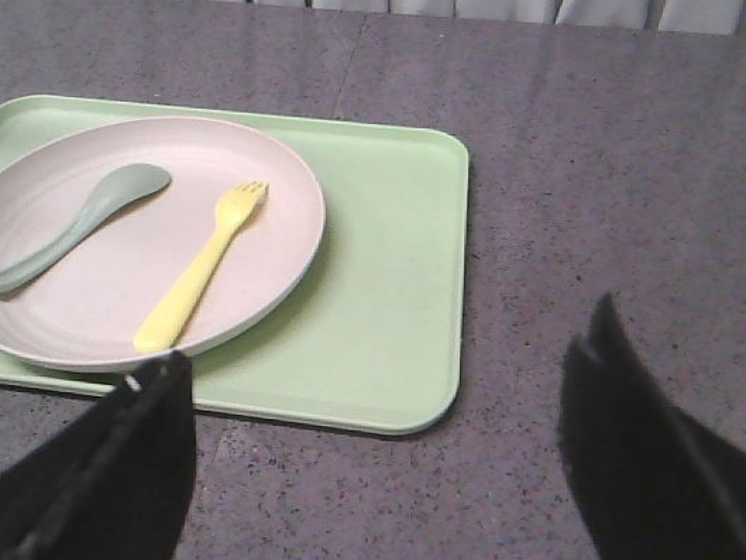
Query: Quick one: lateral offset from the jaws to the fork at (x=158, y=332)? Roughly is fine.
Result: left by 11 centimeters
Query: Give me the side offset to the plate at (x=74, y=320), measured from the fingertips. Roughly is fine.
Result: left by 17 centimeters
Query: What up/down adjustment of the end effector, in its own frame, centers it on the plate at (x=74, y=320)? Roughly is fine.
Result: down by 13 centimeters
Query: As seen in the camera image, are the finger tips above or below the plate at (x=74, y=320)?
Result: below
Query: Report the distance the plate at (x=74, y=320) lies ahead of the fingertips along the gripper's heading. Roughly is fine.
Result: 25 centimeters
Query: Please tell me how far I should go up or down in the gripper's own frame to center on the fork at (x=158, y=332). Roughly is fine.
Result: down by 13 centimeters
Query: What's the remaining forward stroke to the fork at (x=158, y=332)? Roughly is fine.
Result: 24 centimeters
